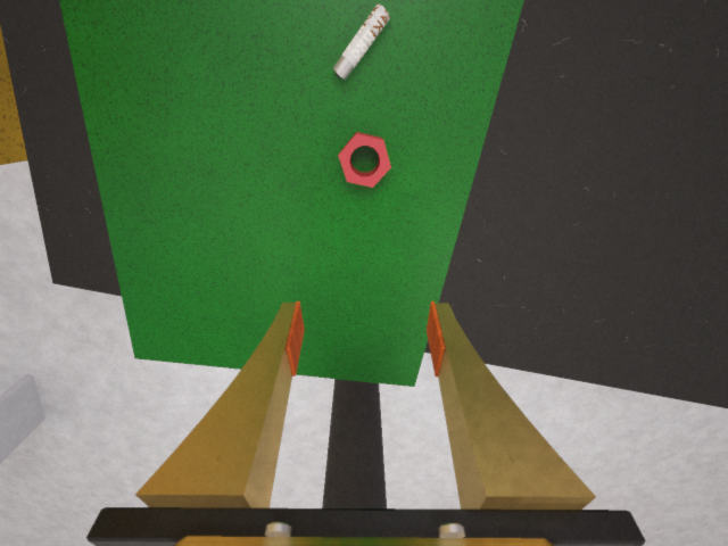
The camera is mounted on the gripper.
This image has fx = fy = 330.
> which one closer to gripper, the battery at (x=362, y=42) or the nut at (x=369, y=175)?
the nut
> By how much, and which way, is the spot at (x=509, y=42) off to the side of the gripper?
right: 91 millimeters
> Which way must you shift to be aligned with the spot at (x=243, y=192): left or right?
left
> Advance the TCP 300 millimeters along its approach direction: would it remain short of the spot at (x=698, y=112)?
no
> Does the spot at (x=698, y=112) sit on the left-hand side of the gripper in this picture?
no
